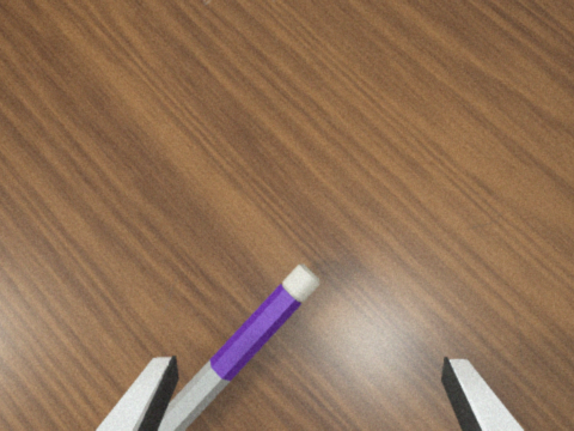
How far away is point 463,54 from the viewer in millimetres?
139

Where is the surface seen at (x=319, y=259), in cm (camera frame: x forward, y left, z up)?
(13.6, -1.1, -1.4)

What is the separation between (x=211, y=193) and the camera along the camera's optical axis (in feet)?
0.471

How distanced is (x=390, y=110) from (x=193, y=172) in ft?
0.233

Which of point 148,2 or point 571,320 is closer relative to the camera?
point 571,320

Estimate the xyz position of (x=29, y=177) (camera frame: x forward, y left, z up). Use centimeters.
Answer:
(15.3, 9.3, 1.4)

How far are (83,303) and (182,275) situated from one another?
3.6cm

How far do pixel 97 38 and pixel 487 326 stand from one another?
16.9cm

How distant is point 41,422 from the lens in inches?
5.49

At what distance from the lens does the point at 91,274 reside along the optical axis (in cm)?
14.5

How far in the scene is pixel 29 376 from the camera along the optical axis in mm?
142

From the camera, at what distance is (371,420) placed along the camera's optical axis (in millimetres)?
127

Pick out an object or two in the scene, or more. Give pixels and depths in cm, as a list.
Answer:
- pencil (239, 348): 12.6 cm

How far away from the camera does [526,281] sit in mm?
127

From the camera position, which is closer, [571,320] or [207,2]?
[571,320]

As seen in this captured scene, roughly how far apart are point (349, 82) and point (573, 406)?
0.123 m

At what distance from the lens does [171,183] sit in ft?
0.478
